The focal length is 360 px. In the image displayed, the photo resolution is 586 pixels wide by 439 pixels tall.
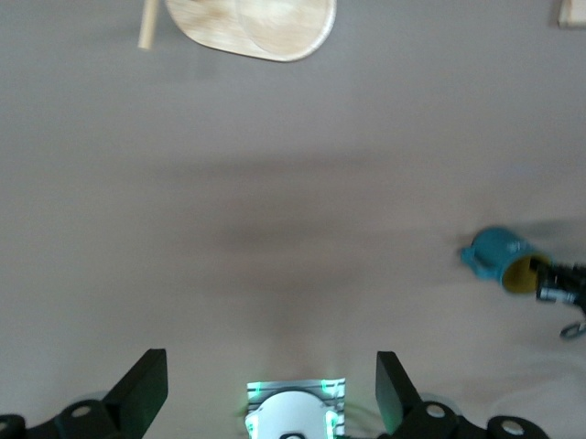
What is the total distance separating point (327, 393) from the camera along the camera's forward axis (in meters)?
0.72

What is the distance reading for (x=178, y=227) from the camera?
568 mm

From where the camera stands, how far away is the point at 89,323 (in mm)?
631

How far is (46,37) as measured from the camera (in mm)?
461

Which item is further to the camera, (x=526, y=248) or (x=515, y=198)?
(x=515, y=198)

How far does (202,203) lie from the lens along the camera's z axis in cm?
55.5

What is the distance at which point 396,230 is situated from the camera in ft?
1.93

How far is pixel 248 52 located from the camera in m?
0.47

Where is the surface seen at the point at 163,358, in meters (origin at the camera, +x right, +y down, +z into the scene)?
(-0.055, 0.056, 0.147)

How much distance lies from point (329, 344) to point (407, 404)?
1.919 ft

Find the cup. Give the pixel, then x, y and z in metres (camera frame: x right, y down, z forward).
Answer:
(498, 260), at (0.305, 0.055, 0.531)

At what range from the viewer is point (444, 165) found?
54.9 centimetres

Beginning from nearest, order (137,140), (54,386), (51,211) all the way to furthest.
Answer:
(137,140)
(51,211)
(54,386)

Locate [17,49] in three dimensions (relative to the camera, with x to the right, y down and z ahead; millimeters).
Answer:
(-365, -229, 464)

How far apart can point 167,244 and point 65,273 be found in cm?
18.3

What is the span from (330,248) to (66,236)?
16.83 inches

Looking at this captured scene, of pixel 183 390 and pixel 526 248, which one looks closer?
pixel 526 248

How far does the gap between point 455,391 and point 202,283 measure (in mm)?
565
